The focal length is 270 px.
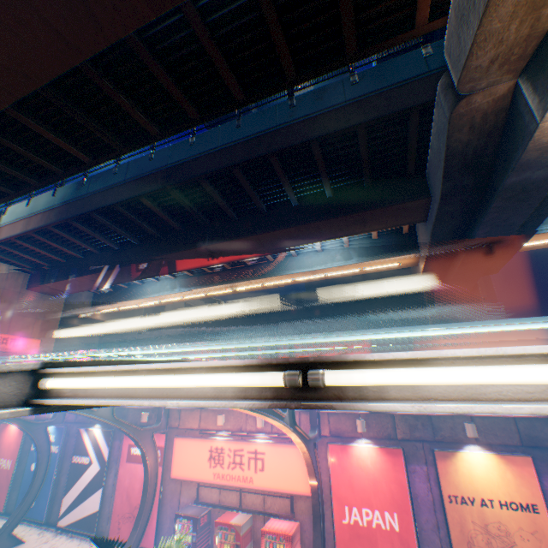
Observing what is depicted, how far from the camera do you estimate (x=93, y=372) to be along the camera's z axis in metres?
2.20

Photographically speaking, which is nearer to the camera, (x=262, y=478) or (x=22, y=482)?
(x=262, y=478)

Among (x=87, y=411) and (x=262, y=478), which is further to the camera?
(x=262, y=478)

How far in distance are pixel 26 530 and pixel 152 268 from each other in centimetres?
1463

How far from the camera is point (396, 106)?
9453 millimetres

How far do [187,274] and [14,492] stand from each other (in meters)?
16.1

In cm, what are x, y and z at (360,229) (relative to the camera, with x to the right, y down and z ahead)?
(436, -223, 1388)

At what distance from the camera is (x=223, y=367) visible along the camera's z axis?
1783 mm

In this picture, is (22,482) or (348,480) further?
(22,482)

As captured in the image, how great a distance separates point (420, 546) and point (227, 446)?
7.40 metres

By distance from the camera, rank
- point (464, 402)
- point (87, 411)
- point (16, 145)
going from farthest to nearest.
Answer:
point (16, 145), point (87, 411), point (464, 402)

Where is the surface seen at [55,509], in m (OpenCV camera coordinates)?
(-11.34, 12.18, 14.20)

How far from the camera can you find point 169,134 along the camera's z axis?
10094 mm

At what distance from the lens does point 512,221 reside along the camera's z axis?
34.7ft

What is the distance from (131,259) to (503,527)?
65.8 feet

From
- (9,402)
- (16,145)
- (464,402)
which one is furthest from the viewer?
(16,145)

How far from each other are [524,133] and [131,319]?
33.0 m

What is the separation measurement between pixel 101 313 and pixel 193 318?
592 inches

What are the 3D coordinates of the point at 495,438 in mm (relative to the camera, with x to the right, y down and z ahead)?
(7131, 5311, 8828)

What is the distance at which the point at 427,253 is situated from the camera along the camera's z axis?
48.3 ft

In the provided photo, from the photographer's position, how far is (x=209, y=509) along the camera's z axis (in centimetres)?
1107

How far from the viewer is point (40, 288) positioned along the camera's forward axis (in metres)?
21.5

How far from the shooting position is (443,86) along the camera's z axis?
813 cm
